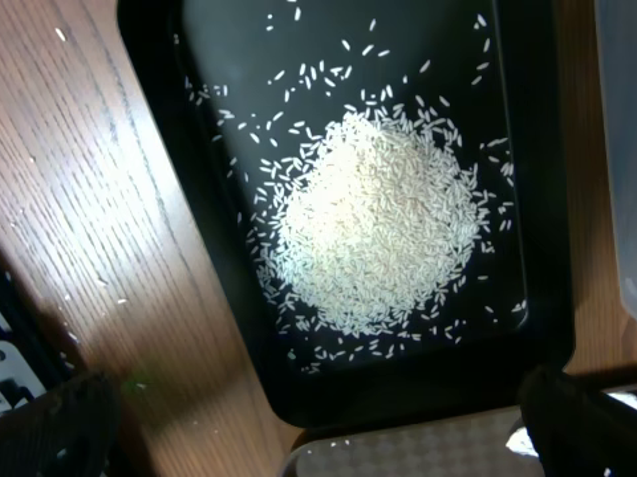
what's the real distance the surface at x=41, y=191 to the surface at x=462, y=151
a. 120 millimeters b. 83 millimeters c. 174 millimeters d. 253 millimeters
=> d
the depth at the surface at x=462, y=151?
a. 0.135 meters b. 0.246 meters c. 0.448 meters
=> b
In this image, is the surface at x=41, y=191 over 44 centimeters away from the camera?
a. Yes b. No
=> b
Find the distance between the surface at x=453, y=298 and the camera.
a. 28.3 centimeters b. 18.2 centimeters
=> a
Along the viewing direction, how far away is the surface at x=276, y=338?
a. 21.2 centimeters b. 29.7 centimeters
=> b
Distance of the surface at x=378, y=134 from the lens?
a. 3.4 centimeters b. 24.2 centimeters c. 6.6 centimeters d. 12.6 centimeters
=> b
